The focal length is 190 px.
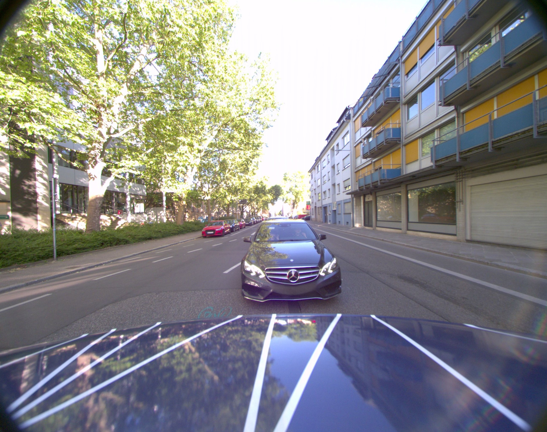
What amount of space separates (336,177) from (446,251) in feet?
68.9

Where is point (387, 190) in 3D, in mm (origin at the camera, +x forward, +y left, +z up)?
(15001, -8820, 2154)

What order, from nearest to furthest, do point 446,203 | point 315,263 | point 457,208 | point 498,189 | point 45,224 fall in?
1. point 315,263
2. point 498,189
3. point 457,208
4. point 45,224
5. point 446,203

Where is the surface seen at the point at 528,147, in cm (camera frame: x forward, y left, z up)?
(601, -797, 221)

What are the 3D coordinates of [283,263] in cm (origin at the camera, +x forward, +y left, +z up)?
(338, -15, -80)

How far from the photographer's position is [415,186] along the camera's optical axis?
12045mm

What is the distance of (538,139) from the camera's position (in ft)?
17.3

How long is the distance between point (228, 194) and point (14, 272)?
92.0 feet

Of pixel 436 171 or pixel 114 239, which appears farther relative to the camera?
pixel 114 239

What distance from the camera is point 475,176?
27.5 ft

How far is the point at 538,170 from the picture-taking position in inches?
251

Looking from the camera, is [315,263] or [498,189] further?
[498,189]

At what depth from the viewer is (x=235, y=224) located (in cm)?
2185

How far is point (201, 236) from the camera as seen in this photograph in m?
17.3

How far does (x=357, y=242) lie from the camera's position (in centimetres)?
1165

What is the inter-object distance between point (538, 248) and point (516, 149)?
134 inches

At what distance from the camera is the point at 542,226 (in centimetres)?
633

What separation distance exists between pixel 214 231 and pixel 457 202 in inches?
602

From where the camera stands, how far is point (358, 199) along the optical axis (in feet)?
68.3

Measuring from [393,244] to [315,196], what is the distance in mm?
34205

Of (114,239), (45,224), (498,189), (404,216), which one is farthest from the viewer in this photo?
(45,224)

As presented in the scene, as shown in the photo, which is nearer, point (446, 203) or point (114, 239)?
point (114, 239)

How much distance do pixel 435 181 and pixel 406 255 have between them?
213 inches
